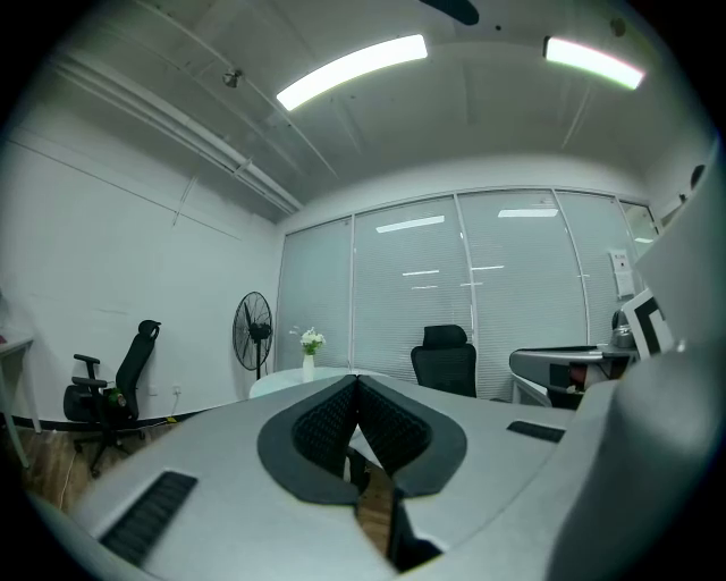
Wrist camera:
**Question:** Can you tell if pixel (444, 190) is closer to the camera than pixel (514, 224)?
[1] No [2] Yes
**Answer:** [1] No

**Question:** Can you tell if pixel (471, 368) is closer to the camera than pixel (379, 145)?
[1] Yes [2] No
**Answer:** [1] Yes

**Question:** Can you tell if pixel (247, 216) is closer to the camera than pixel (352, 347)?
[1] No [2] Yes
**Answer:** [1] No

